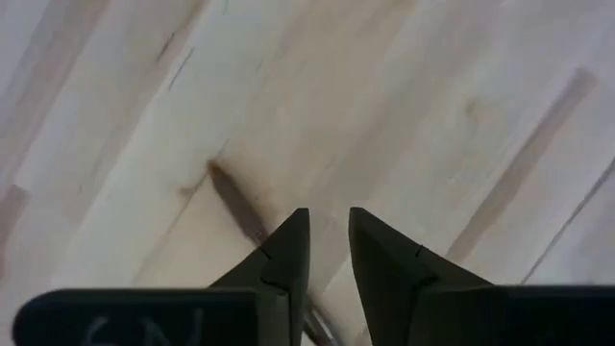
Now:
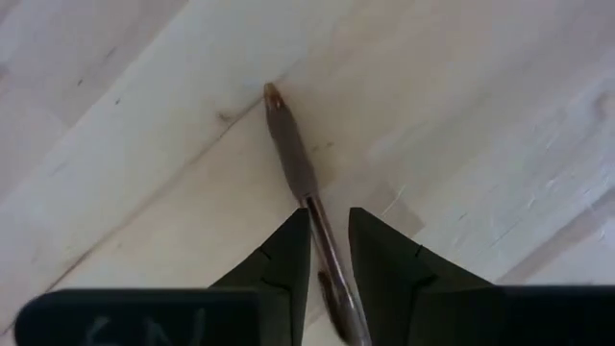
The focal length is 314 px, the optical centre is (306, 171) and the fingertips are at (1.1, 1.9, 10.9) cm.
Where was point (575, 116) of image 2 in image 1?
[455, 122]
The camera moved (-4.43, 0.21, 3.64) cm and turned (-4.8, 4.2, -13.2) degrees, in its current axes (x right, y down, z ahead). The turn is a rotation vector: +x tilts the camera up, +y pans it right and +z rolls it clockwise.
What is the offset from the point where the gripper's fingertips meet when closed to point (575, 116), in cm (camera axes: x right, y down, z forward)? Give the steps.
Same point in image 1: (455, 122)
Lens distortion: small
Corrected for the turn = (455, 122) rotated by (4.8, -4.2, 13.2) degrees = (439, 129)
Parallax in x = 439 − 575 = -136 px
Pixels from centre = 439 − 306 = 133 px
Depth = (focal length × move right − pixels from centre × move ahead) / parallax = (314 × (-4.43) − 133 × 3.64) / (-136) = (-1391.02 − 484.12) / (-136) = -1875.14 / (-136) = 13.8 cm
Right of the camera ≈ 12.0 cm
Down from the camera ≈ -2.4 cm
From the fingertips = (right, down, depth) − fingertips = (12.0, -2.4, 13.8) − (1.1, 1.9, 10.9) = (10.9, -4.3, 2.9) cm
Between the fingers? no
